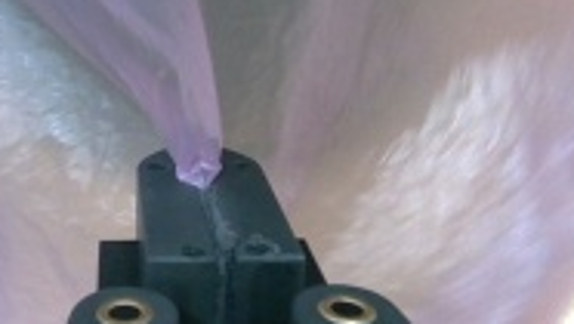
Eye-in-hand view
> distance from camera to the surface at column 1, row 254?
Roughly 17.8 cm
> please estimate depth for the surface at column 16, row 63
Roughly 18.0 cm
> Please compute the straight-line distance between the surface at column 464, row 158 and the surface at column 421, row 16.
Roughly 4.3 cm
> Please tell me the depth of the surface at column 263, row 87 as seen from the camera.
Roughly 19.5 cm
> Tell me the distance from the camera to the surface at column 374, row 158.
Roughly 19.9 cm
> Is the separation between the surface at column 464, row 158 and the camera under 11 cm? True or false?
False
